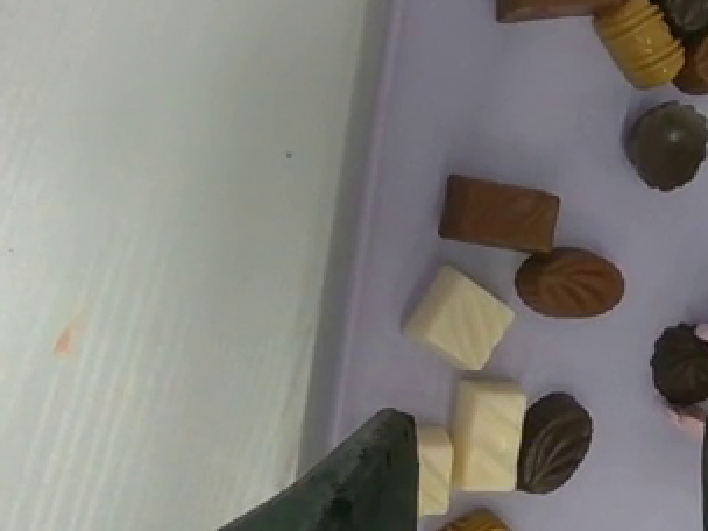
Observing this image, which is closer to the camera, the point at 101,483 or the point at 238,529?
the point at 238,529

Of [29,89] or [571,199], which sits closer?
[29,89]

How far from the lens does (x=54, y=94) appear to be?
291 mm

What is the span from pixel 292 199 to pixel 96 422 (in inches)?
3.30

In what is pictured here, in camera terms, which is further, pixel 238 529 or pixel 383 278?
pixel 383 278

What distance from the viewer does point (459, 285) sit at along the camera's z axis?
314mm

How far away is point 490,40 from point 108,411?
0.521ft

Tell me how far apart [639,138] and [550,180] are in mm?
32

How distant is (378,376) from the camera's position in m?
0.32

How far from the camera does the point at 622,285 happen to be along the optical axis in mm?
329

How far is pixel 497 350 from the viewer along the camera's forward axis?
0.33 metres

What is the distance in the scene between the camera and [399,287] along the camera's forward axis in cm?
32.0

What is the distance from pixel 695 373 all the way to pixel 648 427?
0.03m

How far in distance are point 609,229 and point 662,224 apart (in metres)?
0.02

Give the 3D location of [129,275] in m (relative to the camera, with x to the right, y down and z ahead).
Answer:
(-0.061, 0.003, 0.301)

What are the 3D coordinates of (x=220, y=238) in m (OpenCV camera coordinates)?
(-0.037, -0.008, 0.306)

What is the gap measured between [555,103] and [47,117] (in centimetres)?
15.1

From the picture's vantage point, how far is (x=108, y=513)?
306 mm

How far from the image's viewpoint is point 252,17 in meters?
0.30

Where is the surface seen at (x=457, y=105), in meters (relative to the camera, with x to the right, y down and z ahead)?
(0.033, -0.050, 0.319)

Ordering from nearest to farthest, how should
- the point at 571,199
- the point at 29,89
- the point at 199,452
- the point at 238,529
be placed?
the point at 238,529 → the point at 29,89 → the point at 199,452 → the point at 571,199

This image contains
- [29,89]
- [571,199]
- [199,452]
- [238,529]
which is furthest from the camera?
[571,199]

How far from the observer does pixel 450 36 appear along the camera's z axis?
31.6 centimetres
